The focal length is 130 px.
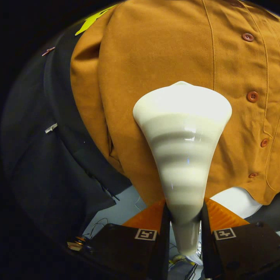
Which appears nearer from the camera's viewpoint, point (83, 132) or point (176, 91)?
point (176, 91)

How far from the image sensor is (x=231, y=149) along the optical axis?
13.3cm

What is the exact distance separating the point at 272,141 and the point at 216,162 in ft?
0.319

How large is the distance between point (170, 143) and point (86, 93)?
0.125 m

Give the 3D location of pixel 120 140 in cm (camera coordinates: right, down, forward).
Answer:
(-2.6, 0.1, 15.9)

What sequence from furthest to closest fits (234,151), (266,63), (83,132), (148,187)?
(83,132), (148,187), (234,151), (266,63)

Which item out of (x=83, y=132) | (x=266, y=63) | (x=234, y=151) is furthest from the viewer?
(x=83, y=132)

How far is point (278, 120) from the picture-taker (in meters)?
0.089

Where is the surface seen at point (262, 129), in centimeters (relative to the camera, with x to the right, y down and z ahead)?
(15.0, -1.8, 10.4)

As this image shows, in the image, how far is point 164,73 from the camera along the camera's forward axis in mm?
108

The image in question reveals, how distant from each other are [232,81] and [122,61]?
0.117m

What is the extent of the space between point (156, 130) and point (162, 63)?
0.076m

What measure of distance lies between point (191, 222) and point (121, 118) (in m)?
0.144

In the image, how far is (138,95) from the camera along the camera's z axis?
12.6 centimetres

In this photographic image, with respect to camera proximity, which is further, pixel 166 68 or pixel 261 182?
pixel 261 182

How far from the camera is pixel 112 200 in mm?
767

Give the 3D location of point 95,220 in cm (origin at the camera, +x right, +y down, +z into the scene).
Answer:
(-41.3, 64.7, 73.6)

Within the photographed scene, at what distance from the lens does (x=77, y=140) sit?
778 mm

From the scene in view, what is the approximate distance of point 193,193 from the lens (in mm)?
98

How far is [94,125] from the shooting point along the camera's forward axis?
172mm

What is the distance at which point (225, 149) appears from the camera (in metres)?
0.136

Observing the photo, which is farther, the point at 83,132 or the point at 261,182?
the point at 83,132

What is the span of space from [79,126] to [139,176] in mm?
671
